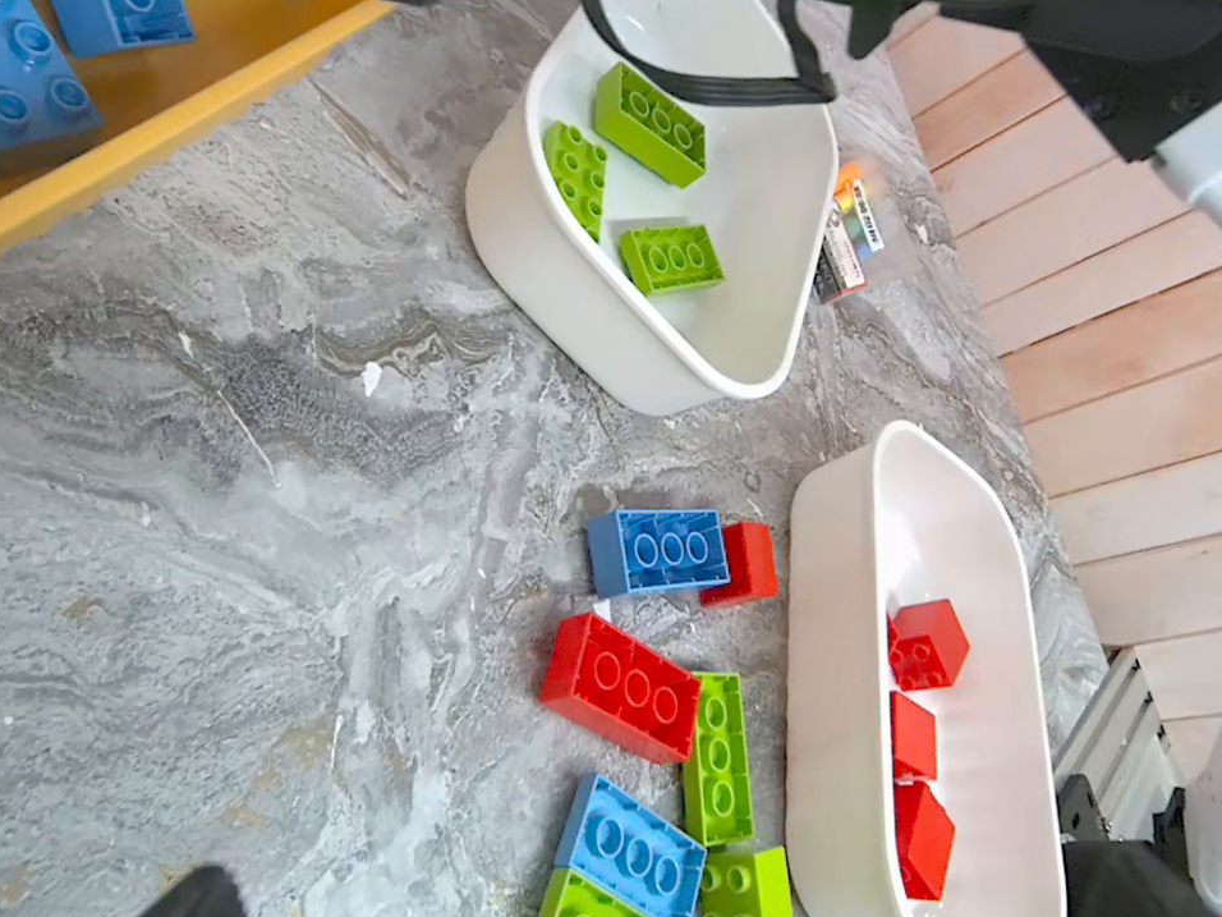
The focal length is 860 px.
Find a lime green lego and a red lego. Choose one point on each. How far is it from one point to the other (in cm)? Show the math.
Lime green lego: at (745, 892), depth ~ 33.9 cm
Red lego: at (618, 689), depth ~ 33.0 cm
Gap in the image plane ~ 9.2 cm
Depth gap = 33.9 - 33.0 = 0.9 cm
Total distance = sqrt(gap in the image plane**2 + depth gap**2) = sqrt(9.2**2 + 0.9**2) = 9.2 cm
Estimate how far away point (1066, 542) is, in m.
0.824
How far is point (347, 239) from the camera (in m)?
0.325
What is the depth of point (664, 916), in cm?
32.9
